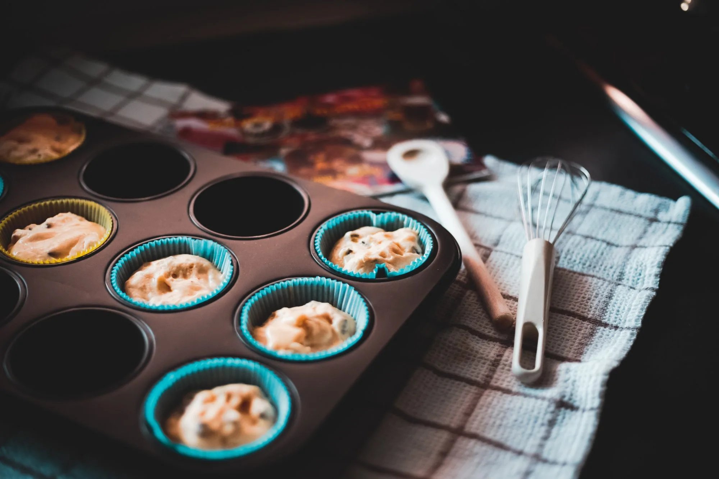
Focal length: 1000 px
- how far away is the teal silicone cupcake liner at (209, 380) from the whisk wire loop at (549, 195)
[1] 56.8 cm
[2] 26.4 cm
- 2
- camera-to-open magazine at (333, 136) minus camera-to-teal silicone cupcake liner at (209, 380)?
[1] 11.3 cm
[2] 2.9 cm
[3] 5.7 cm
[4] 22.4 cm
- 4
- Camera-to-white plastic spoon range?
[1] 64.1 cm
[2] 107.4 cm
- 1
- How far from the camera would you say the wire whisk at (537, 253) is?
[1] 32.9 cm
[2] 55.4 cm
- 2
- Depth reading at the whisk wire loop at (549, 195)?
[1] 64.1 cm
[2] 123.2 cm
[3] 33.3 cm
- 1
